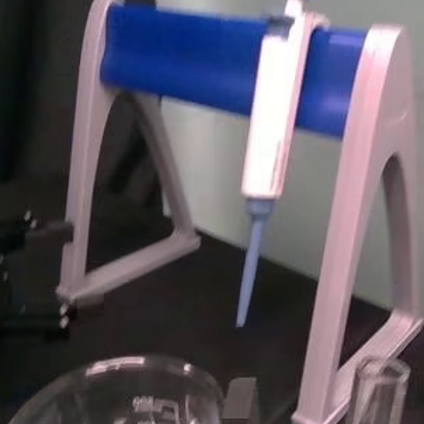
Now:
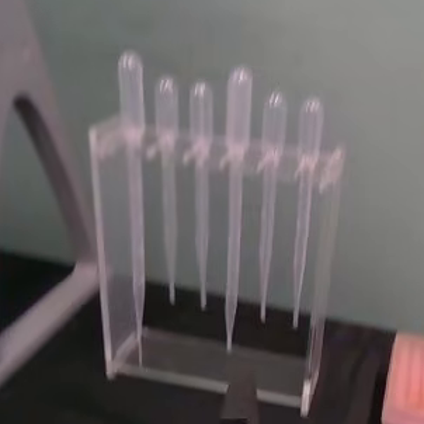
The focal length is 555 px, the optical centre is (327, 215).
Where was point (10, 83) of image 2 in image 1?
[389, 144]
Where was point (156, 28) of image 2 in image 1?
out of view
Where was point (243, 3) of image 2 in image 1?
out of view
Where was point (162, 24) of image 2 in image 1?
out of view
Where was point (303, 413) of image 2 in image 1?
out of view
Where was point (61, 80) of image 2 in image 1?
hidden
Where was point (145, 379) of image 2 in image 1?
out of view
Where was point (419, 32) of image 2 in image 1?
out of view
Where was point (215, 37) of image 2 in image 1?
out of view
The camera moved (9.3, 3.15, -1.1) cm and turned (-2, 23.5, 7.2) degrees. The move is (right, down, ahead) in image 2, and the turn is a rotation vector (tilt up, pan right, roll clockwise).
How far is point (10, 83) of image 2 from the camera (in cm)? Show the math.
Match in image 1: (389, 144)
Lens distortion: small
With the camera's turn undone = (389, 144) rotated by (2, -23.5, -7.2) degrees = (145, 128)
Parallax in x = 145 − 10 = 135 px
Pixels from centre = 145 − 327 = -182 px
Depth = (focal length × move right − pixels from centre × move ahead) / parallax = (555 × 9.3 − (-182) × (-1.1)) / 135 = (5161.5 − 200.2) / 135 = 4961.3 / 135 = 36.8 cm
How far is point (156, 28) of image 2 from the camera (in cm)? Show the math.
Match in image 1: out of view, so can't triangulate
Depth by eye ≈ 74.8 cm
